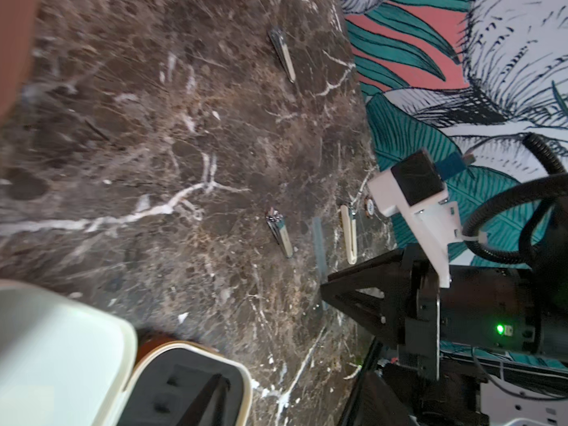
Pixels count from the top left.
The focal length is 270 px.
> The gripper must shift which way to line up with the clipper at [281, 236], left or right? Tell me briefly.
Left!
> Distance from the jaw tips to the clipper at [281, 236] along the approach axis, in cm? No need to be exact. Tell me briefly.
20 cm ahead.
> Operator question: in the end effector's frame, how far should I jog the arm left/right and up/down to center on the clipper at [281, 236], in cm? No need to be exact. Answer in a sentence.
You'd move 1 cm left and 5 cm down.
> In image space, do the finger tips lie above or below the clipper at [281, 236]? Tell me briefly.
The finger tips appear below the clipper at [281, 236] in the image.
